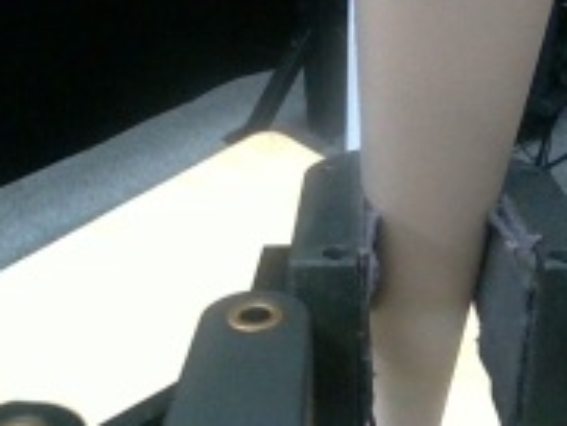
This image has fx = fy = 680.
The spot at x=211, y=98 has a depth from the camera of 1.83 meters.
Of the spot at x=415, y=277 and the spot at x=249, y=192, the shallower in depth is the spot at x=415, y=277.
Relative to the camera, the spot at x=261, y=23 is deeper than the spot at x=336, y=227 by 1.68 meters.
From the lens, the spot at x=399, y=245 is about 0.09 meters away.
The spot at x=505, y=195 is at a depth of 0.09 meters.
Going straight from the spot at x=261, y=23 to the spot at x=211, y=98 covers 0.24 meters.
